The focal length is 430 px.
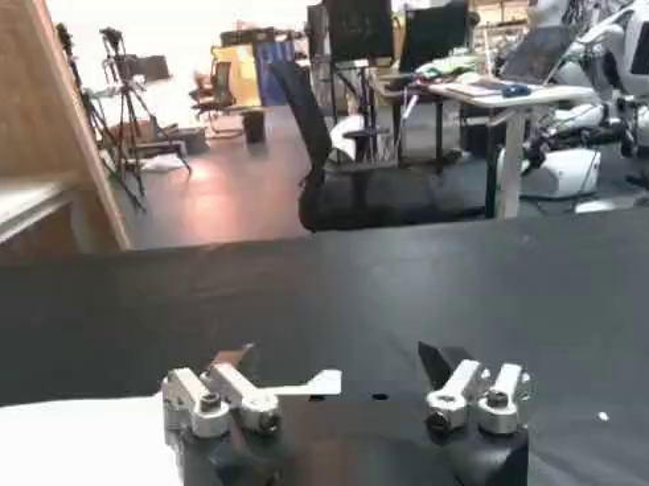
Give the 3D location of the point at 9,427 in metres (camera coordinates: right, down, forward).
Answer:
(-0.256, 0.150, 0.340)

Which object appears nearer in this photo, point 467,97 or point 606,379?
point 606,379

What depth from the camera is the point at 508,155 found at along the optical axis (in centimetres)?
162.2

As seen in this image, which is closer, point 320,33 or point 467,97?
point 467,97

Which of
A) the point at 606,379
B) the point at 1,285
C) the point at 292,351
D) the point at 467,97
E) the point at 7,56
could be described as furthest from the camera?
the point at 467,97

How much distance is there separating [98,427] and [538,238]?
517 millimetres

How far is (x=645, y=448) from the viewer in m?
0.271

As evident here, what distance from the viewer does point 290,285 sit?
0.502 meters

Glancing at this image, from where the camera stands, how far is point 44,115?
127.5 centimetres

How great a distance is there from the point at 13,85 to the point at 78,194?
1.326ft

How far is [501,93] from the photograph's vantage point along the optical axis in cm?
156.2

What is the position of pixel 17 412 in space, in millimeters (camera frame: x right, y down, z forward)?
(-260, 144, 355)

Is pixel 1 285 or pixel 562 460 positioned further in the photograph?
pixel 1 285

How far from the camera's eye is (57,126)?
1.282m

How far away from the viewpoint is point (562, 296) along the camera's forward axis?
42.7cm

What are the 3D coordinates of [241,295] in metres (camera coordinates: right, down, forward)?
(-0.096, 0.060, 0.495)

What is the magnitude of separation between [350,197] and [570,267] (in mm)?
1169

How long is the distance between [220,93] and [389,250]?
18.201 feet

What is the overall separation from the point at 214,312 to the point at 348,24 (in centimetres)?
216.2

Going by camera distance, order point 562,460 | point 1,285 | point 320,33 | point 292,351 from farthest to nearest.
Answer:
point 320,33
point 1,285
point 292,351
point 562,460

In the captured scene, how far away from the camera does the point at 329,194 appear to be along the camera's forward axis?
162.7 centimetres

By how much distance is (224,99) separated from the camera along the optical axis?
5579 mm

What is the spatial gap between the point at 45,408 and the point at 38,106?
1.229 metres
